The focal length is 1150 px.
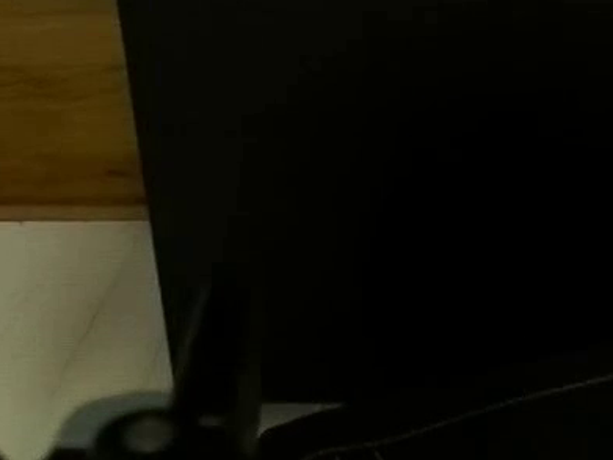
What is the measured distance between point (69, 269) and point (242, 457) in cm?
121.9

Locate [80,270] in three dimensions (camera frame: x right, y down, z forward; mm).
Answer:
(-251, 45, 1293)

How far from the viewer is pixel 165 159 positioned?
0.83m

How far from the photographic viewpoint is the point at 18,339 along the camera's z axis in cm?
115.4

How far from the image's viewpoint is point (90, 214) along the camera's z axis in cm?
145.4

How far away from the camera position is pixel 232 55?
2.572 ft

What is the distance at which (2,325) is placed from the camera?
1.18m

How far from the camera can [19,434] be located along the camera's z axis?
999 millimetres

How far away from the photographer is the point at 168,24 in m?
0.78

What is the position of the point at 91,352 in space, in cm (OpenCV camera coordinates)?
(-20.6, 11.7, 111.8)

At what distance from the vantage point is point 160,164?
0.83m

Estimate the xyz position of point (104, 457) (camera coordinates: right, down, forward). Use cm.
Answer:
(-2.0, 2.2, 11.3)

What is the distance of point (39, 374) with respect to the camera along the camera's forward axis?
1.09 meters
